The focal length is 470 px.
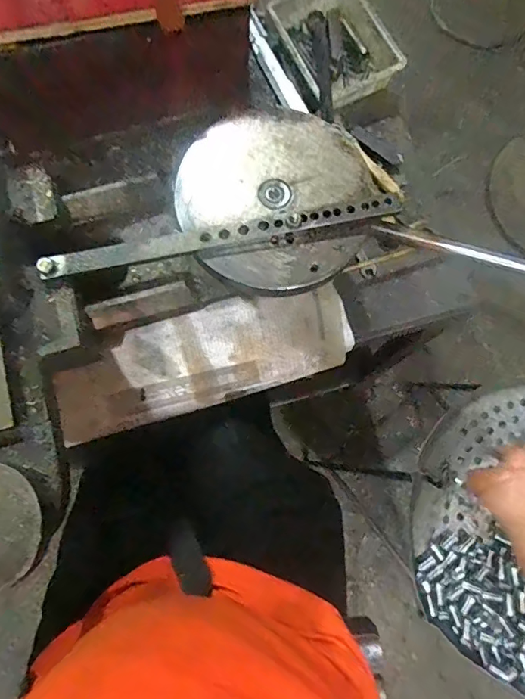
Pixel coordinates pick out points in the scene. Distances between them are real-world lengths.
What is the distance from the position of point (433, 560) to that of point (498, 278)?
1.09 metres

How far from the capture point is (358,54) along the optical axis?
0.65m

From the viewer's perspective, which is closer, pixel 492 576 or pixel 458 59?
pixel 492 576

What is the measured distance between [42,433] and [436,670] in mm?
1217

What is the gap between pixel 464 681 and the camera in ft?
3.63

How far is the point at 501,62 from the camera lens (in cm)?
149.6

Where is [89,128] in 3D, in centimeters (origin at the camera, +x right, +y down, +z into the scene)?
(-22.5, -28.7, 60.7)

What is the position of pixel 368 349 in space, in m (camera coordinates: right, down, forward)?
(0.242, -0.001, 1.072)

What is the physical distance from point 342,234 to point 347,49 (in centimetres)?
37.1

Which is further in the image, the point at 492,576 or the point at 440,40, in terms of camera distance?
the point at 440,40

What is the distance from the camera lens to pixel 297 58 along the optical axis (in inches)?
24.30

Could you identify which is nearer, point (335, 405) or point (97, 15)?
point (97, 15)

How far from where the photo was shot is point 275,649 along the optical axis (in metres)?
0.38

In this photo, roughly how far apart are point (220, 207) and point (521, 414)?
1.651 ft

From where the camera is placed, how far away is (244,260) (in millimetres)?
433

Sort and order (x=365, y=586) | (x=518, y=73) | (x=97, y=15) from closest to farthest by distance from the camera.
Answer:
(x=97, y=15), (x=365, y=586), (x=518, y=73)

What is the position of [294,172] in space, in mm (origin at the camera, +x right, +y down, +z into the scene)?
(31, -174, 459)

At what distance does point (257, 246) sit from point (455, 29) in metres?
1.68

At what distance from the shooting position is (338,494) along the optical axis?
121.9 centimetres

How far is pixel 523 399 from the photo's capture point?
0.66 metres

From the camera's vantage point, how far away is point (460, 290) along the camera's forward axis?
58.05 inches

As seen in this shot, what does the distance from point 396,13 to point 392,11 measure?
0.058 ft

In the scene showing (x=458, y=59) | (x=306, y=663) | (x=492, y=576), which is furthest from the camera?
(x=458, y=59)
